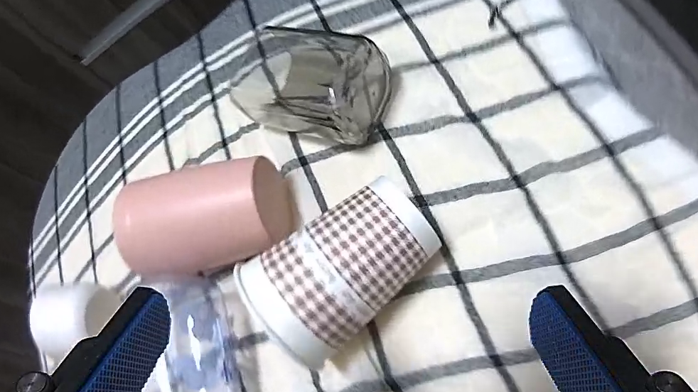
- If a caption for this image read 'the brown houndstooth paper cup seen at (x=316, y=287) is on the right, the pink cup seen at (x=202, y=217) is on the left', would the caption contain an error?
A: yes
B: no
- B
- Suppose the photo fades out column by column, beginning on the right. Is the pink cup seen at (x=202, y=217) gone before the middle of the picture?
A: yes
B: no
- B
